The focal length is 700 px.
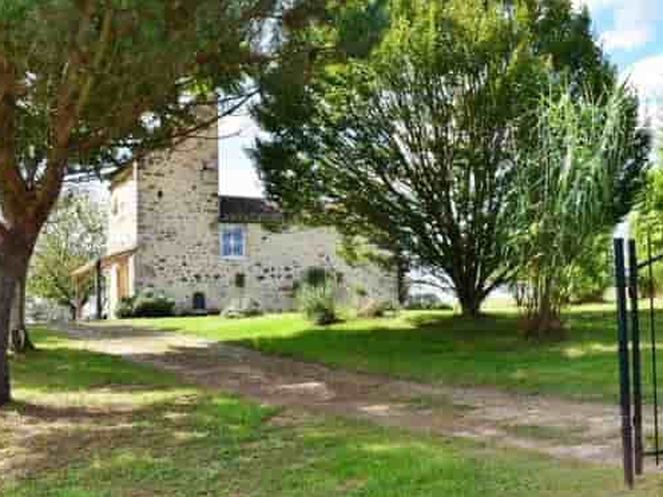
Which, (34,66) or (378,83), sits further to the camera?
(378,83)

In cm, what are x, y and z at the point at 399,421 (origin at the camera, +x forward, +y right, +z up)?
(719, 69, -178)

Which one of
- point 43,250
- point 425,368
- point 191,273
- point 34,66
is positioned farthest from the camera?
point 43,250

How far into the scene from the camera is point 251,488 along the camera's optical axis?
4.95m

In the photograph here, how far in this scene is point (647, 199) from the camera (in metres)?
17.3

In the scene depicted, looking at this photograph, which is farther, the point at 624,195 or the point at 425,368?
the point at 624,195

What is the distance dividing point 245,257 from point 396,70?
1517cm

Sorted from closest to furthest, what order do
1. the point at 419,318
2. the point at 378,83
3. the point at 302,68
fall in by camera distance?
the point at 302,68, the point at 378,83, the point at 419,318

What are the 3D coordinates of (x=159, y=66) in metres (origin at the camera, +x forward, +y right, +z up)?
(7.22, -1.75, 1.86)

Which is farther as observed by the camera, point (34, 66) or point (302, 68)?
point (302, 68)

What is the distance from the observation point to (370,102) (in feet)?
47.9

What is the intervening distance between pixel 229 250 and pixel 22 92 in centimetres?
2015

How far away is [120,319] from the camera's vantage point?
2403cm

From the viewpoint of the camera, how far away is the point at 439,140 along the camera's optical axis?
48.6 feet

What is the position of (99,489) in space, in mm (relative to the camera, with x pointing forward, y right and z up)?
(5055, -1676, -1744)

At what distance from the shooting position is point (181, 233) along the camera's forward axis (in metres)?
26.9

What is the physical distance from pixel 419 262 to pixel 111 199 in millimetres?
18185

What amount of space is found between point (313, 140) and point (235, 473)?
410 inches

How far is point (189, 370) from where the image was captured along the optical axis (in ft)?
37.0

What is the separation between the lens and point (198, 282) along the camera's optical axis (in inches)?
1068

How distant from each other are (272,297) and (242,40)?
20.3 m

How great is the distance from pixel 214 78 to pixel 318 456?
18.9 ft

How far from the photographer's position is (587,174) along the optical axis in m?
11.5
